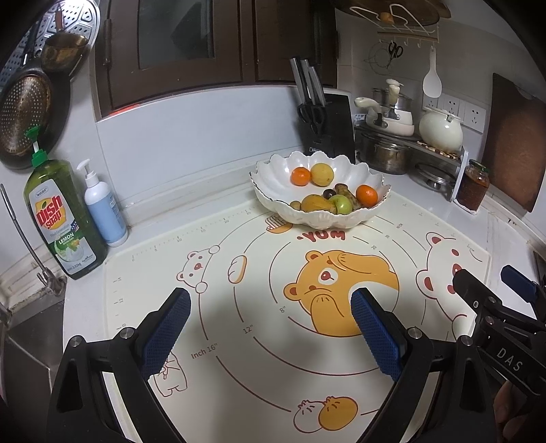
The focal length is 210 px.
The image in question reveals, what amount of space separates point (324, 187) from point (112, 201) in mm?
464

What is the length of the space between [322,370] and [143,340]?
19.2 centimetres

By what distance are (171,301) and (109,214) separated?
1.136 feet

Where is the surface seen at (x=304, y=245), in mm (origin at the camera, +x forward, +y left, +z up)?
(344, -57, -24)

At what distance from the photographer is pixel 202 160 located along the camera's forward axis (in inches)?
18.04

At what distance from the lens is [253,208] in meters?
0.44

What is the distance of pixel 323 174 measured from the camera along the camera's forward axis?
45.8cm

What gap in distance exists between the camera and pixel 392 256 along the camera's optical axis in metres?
0.31

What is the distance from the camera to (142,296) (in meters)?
0.26

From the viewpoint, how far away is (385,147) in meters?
0.55

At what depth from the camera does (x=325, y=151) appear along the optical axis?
51.9cm

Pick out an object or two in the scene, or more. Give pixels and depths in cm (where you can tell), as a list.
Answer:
- black knife block [329, 126]: 46.7 cm
- yellowish elongated fruit [316, 203]: 34.6 cm
- green dish soap bottle [65, 218]
- cream silicone baking mat [239, 341]: 21.8 cm
- smooth white counter [205, 204]: 46.0 cm
- white pump bottle [102, 204]: 29.7 cm

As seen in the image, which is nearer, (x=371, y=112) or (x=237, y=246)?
(x=237, y=246)

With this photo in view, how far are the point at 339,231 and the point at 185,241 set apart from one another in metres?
0.28

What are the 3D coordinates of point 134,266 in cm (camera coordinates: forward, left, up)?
(31.2, 23.9, -6.2)

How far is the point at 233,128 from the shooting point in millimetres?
459

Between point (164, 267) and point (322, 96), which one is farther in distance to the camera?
point (322, 96)

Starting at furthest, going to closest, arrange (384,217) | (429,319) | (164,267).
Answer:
1. (384,217)
2. (164,267)
3. (429,319)
